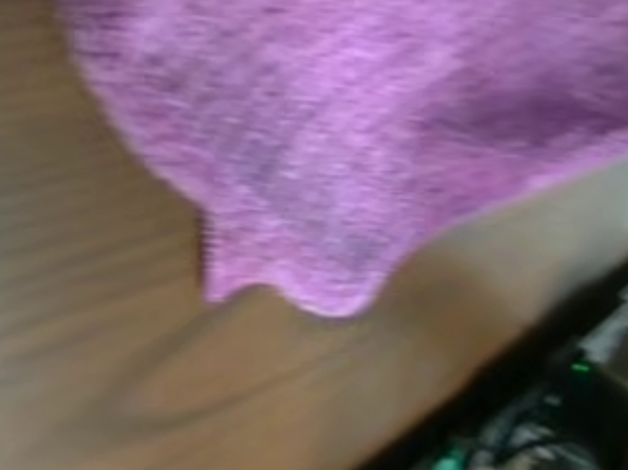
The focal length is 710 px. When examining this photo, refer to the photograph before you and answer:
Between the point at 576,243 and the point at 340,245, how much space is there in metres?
0.306

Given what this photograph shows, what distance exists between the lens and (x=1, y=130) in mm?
150

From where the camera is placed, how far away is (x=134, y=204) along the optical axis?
190mm

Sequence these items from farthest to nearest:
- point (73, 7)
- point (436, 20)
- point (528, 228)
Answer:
point (528, 228), point (436, 20), point (73, 7)

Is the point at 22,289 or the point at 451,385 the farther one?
the point at 451,385

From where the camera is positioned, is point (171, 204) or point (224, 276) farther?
point (224, 276)

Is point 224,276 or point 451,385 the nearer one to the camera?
point 224,276

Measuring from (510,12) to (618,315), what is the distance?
0.406 metres

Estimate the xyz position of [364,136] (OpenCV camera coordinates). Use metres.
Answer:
(0.016, -0.032, 0.232)

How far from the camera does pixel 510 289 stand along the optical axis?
1.483ft

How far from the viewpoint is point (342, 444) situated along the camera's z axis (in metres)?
0.386

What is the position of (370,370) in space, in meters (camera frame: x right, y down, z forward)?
(0.028, 0.067, 0.361)

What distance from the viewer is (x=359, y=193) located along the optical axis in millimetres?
244

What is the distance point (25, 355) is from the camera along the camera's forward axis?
0.190 meters

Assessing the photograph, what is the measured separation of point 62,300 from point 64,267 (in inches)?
0.43

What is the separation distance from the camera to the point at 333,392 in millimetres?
345

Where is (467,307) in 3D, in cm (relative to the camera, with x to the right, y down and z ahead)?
(8.7, 4.1, 41.1)

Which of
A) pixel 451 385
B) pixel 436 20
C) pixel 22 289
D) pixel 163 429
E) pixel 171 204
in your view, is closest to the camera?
pixel 22 289

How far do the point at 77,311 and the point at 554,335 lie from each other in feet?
1.426

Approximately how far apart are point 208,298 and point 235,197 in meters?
0.042

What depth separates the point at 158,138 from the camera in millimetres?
180

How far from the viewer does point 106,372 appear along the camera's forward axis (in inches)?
8.59

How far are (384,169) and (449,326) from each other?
186 mm
